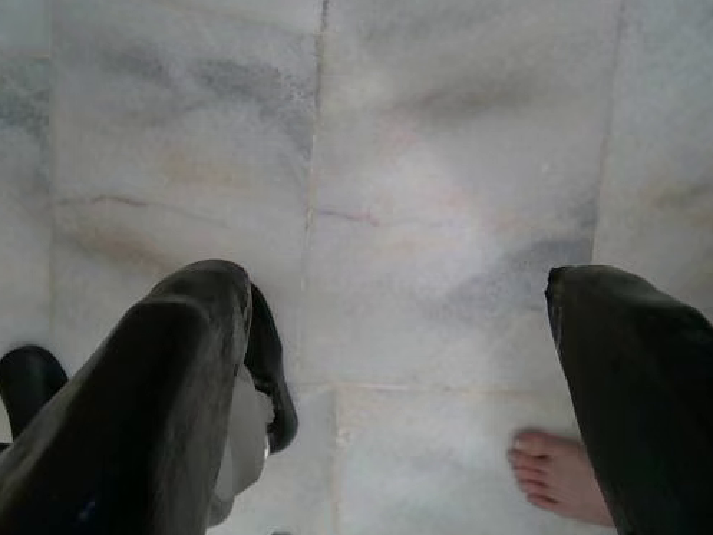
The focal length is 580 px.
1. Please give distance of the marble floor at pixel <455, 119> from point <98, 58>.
I get 38.2 centimeters.
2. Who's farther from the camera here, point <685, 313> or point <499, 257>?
Point <499, 257> sits farther back.
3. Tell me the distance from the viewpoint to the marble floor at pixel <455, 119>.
Looks like 61.4 centimeters.
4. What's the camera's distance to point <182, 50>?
I'd estimate 60.3 centimeters.
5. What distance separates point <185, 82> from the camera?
The depth is 60.7 centimeters.
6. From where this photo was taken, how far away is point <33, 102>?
60.8 centimeters or so.
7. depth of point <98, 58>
Roughly 60.3 centimeters.
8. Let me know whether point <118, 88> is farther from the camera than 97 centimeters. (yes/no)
no
